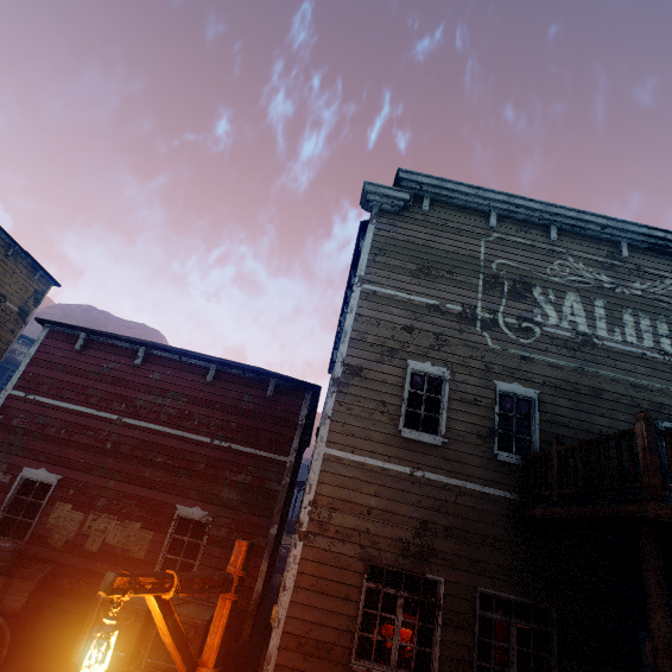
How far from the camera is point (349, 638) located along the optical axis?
6.34 metres

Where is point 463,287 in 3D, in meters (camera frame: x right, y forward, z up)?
(3.21, 9.55, 1.21)

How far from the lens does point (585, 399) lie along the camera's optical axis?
857cm

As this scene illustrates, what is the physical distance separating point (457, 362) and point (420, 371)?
905 mm

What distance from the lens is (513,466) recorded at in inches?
307

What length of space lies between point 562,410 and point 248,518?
7.82 metres

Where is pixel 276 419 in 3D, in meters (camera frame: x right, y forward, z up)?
(-1.67, 10.62, -2.33)

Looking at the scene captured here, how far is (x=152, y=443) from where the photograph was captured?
33.0ft

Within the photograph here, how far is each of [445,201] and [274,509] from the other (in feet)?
31.2

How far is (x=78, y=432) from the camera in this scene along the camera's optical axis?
9.99 metres

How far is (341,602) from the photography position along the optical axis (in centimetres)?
654

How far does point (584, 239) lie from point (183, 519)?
64.6 ft

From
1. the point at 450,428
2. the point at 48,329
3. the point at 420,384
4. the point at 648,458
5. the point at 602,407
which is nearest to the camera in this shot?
the point at 648,458

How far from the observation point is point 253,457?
33.3 feet

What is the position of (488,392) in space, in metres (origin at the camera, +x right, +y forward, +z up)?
(3.37, 8.42, -1.24)

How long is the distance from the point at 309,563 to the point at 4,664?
643 cm

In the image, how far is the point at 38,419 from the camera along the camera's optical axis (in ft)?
32.9

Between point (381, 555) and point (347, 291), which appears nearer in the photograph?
point (381, 555)

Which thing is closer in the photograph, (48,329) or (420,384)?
(48,329)

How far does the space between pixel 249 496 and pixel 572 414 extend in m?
7.88

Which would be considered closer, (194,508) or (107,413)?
(194,508)

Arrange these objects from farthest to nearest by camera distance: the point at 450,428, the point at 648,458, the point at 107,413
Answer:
the point at 107,413
the point at 450,428
the point at 648,458

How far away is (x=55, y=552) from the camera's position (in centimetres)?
886
